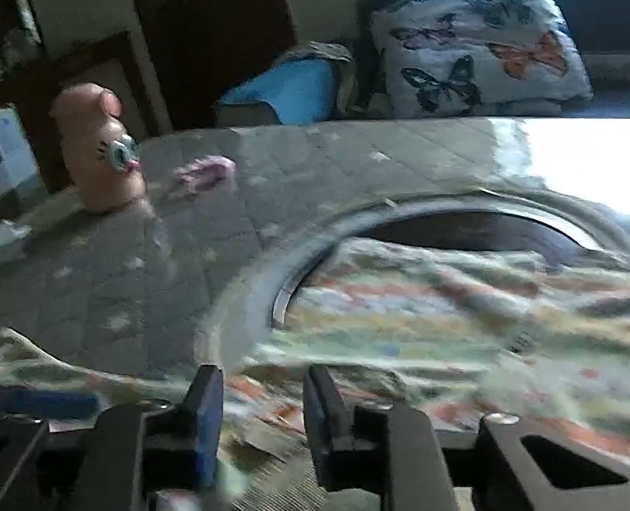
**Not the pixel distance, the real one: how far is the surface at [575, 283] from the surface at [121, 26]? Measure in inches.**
Around 111.1 in

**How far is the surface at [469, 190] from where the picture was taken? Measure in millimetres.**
Around 512 mm

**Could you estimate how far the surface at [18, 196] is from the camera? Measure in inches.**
Around 132.9 in

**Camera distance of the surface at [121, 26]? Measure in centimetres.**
Around 265.1 cm

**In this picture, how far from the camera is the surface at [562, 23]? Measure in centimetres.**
Around 154.9 cm

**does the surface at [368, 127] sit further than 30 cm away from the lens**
Yes

